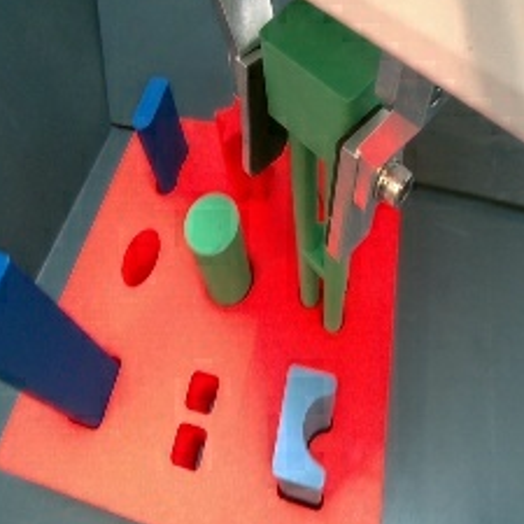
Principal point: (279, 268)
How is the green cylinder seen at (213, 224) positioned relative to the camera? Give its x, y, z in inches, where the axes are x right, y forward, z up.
(-1.5, 8.4, 0.7)
